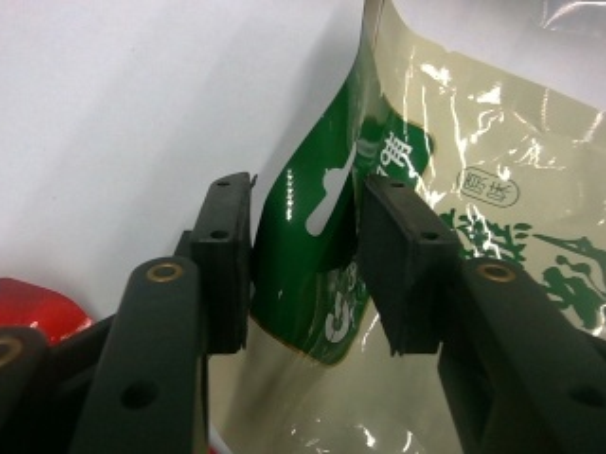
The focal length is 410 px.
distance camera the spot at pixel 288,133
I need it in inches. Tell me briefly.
Roughly 5.0 inches.

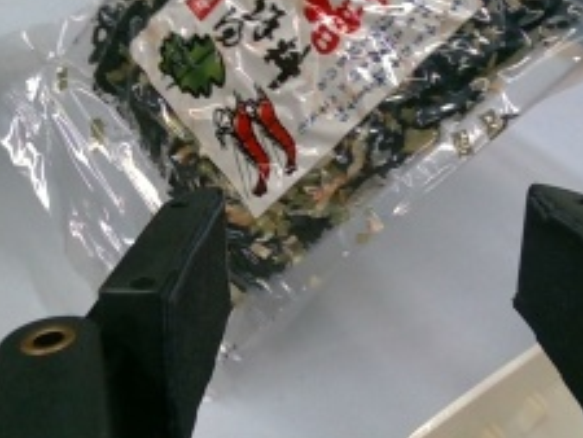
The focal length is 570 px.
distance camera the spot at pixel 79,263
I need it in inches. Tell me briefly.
Roughly 11.7 inches.

